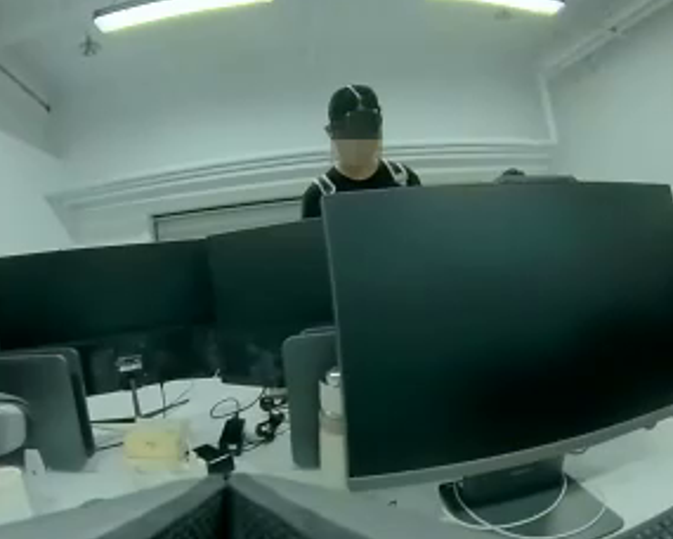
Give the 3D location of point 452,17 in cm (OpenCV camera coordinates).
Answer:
(117.0, -228.3, 301.6)

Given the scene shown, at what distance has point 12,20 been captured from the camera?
1707 millimetres

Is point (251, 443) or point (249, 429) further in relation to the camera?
point (249, 429)

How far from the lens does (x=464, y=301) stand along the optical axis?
0.399 metres

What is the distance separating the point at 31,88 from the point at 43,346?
3362mm

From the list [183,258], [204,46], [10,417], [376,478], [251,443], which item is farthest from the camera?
[204,46]

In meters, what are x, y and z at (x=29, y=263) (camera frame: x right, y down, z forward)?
(-0.673, -0.022, 0.601)

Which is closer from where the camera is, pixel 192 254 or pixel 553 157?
pixel 192 254

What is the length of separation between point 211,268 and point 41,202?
289.6cm

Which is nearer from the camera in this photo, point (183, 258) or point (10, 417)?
point (10, 417)

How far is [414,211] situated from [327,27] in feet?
10.593

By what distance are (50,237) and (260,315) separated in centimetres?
298.6

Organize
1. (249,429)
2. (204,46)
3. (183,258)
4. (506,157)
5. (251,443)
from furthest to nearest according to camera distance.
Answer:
(506,157)
(204,46)
(183,258)
(249,429)
(251,443)

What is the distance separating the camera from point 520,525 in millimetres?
409

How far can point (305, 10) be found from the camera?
8.715ft

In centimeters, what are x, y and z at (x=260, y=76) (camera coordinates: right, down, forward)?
(-61.7, -178.4, 303.1)

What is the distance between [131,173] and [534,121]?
4037 mm

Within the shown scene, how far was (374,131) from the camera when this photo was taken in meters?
0.925

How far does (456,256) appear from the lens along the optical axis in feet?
1.331

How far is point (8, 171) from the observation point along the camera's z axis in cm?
201.8

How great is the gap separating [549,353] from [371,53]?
3532 millimetres

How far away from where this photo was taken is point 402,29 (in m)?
3.090

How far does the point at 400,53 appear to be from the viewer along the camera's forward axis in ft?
10.735
